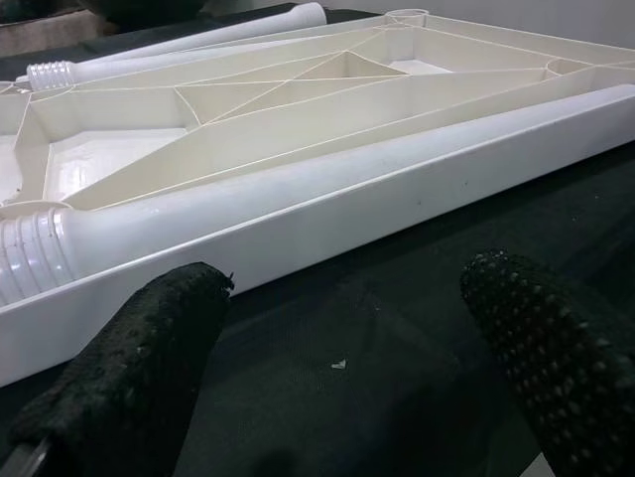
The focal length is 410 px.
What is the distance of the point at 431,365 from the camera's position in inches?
5.98

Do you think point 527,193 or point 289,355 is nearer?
point 289,355

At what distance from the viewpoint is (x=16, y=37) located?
885mm

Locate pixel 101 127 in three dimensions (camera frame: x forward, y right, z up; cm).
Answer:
(34.6, -18.8, 9.5)

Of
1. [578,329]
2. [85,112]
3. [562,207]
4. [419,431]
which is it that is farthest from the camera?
[85,112]

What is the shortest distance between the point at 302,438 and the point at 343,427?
14mm

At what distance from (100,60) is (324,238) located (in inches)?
12.66

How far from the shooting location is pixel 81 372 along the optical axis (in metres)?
0.057

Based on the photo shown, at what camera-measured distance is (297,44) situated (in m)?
0.415

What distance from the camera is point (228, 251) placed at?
0.164 m

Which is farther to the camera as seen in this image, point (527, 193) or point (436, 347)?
point (527, 193)

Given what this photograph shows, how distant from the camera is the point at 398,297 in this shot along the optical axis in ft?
0.590

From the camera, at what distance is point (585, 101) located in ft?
0.778

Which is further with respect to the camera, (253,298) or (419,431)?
(253,298)

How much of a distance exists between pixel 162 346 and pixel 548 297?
6.6cm

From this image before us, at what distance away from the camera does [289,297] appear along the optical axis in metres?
0.183

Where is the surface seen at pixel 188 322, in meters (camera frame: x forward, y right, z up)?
(0.076, -0.025, -0.015)

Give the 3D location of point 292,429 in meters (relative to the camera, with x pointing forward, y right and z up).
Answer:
(0.135, -0.010, -0.063)

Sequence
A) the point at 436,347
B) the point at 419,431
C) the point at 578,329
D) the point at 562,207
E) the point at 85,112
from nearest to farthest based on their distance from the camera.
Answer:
the point at 578,329
the point at 419,431
the point at 436,347
the point at 562,207
the point at 85,112

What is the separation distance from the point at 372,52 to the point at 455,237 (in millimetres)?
299

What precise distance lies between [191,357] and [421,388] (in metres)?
0.095

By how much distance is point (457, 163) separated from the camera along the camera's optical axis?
0.653 feet

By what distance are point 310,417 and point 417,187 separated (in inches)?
4.47
